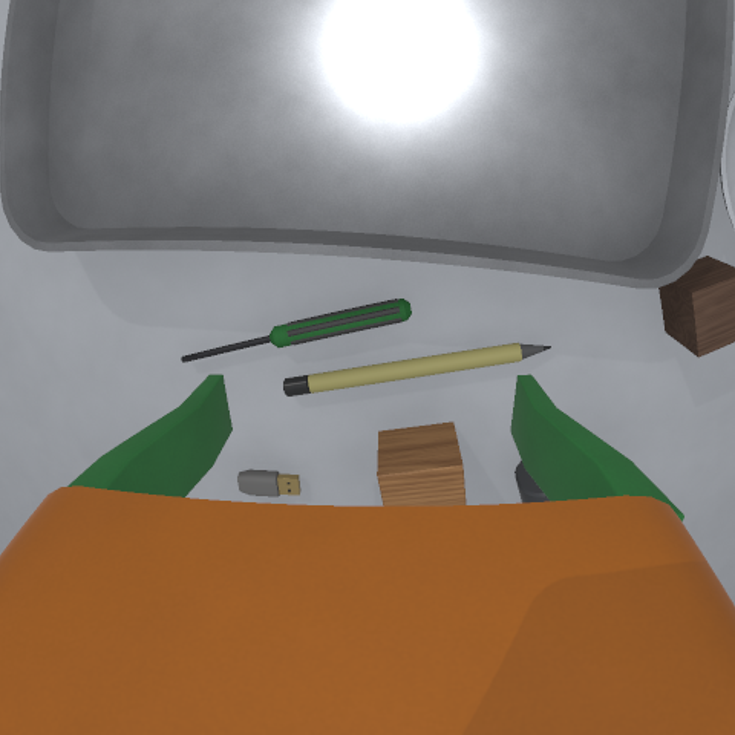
Input: Does the surface at column 279, row 63 sit on the left-hand side of the gripper in this picture? Return a boolean.
Output: True
Input: Is the cube at pixel column 420, row 466 higher or lower than the gripper's aim point in the wrist camera, and by what distance? Roughly is fine. Answer in a sentence.
Output: Shift 2 inches down to line up.
Input: To center the surface at column 98, row 43 on the gripper's axis, what sideways and vertical motion is required? Roughly is fine. Answer in a sentence.
Output: You'd go 5 inches to the left and 6 inches up.
Input: So is the pen closer to the fingertips, or the tray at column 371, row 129? Answer in a sentence.
Output: Closer one's the pen.
Input: Which way and how far, on each of its three axes, should the hand travel to reach the screwdriver? Roughly is fine. Answer in a sentence.
Output: 1 inch to the left, 0 inches up and 2 inches forward to get there.
